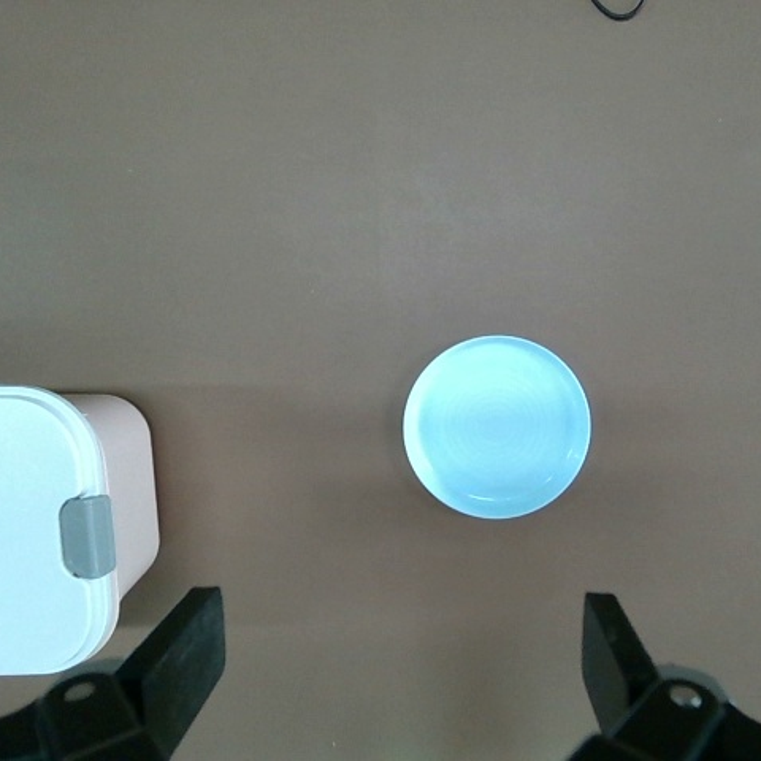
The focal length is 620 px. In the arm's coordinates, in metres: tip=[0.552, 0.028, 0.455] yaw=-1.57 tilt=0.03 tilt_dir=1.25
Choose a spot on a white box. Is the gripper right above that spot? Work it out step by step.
White box: pixel (49, 531)
Where the gripper would land: (447, 394)
Offset right in the picture ≈ -0.313 m
Offset up in the picture ≈ -0.089 m
Picture right, in the arm's axes = (cos(yaw), sin(yaw)) = (cos(-1.57), sin(-1.57)) = (0.001, -1.000)
Picture up, in the arm's axes = (-sin(yaw), cos(yaw)) = (1.000, 0.001)
Move = offset right × picture right + offset up × picture up = -0.313 × (0.001, -1.000) + (-0.089) × (1.000, 0.001) = (-0.089, 0.313) m
New position = tip + move = (0.552, 0.028) + (-0.089, 0.313) = (0.463, 0.341) m
Distance to move = √((-0.089)² + 0.313²) = 0.325 m
Lined up (within 0.02 m)? 0.325 ≥ 0.02, so no
